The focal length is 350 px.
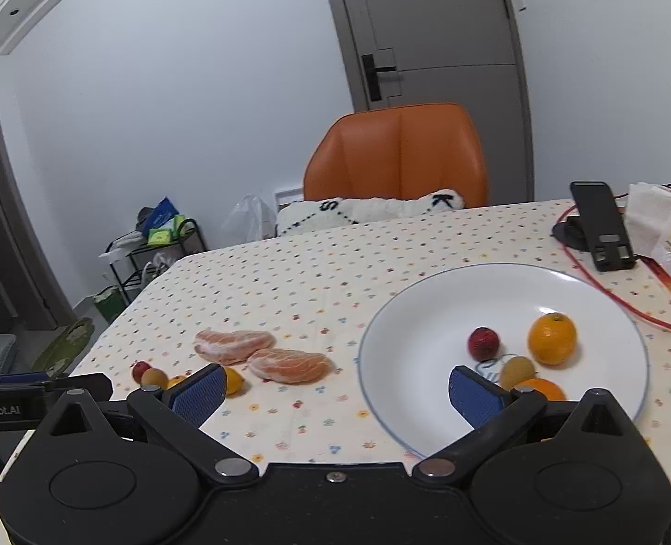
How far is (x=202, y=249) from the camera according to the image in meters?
1.95

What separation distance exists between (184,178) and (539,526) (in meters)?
2.05

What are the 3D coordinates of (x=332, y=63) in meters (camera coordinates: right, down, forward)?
(-0.014, -1.000, 1.448)

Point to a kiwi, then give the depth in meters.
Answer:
[517, 371], 0.194 meters

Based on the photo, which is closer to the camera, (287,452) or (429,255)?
(287,452)

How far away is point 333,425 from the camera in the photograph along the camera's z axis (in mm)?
225

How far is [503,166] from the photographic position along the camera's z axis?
1587 mm

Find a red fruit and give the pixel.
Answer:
(483, 342)

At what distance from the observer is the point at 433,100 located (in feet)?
4.84

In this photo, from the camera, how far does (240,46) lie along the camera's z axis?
142.8 centimetres

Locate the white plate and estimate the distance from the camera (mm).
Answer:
(419,311), 276 mm

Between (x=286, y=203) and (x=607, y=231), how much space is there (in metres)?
1.60

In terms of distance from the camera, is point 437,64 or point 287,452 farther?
point 437,64

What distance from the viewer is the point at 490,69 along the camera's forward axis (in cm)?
135.4

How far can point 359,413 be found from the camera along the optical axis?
0.23m

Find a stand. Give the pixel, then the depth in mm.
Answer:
[600, 232], 309 mm

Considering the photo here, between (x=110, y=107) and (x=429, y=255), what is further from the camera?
(x=110, y=107)

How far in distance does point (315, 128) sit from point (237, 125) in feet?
1.35

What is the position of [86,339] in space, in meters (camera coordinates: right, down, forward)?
(-1.692, 0.441, 1.885)

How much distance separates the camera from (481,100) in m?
1.44

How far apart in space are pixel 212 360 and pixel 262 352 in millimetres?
63
